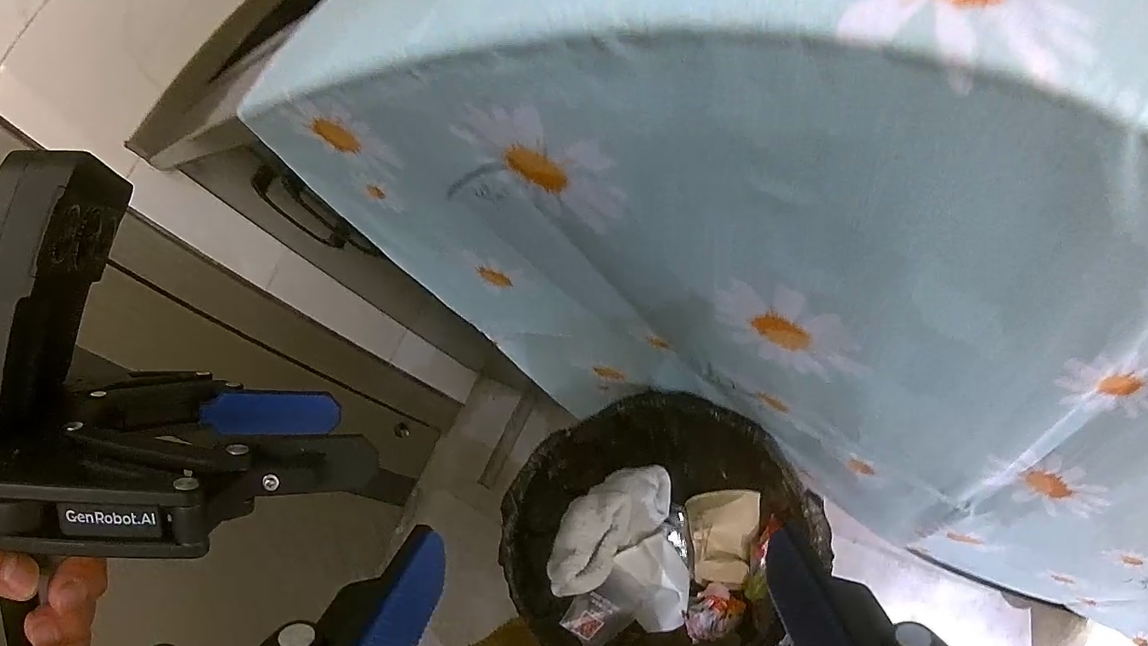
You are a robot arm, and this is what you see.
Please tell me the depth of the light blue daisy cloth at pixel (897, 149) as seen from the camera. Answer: It's 0.073 m away.
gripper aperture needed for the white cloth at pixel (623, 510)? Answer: 0.060 m wide.
